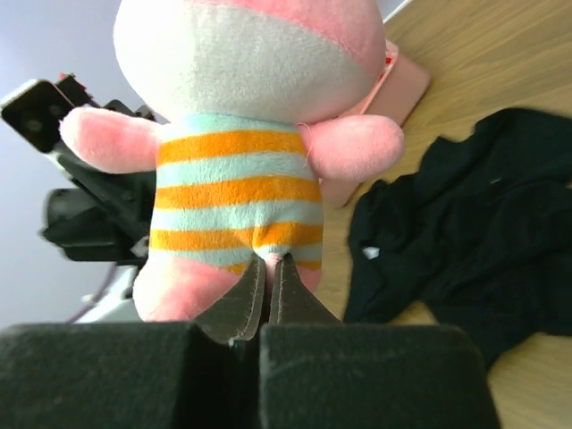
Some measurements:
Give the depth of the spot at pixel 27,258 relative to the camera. It's roughly 706 millimetres from the lens.
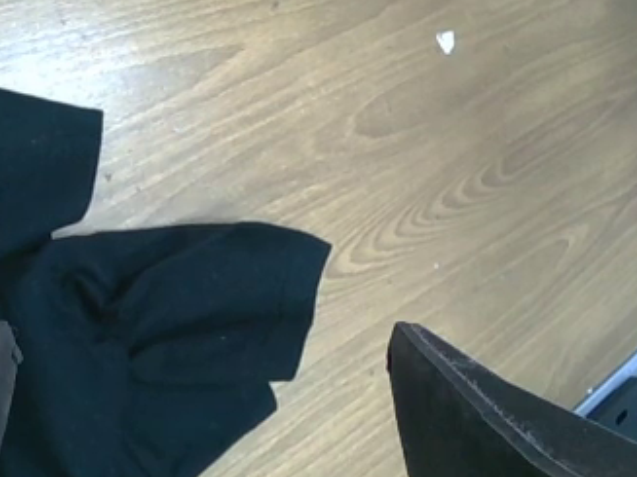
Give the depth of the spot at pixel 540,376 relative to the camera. It's roughly 569 millimetres from the lens.
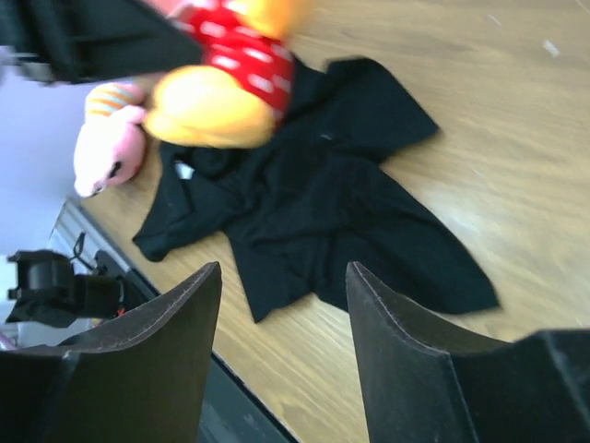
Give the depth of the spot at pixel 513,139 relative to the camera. It's roughly 291 millimetres from the lens.
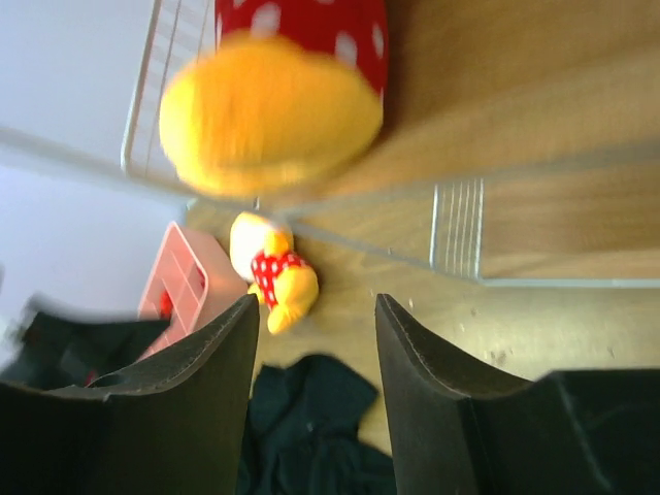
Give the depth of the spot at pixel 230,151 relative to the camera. It's roughly 102 millimetres from the lens.
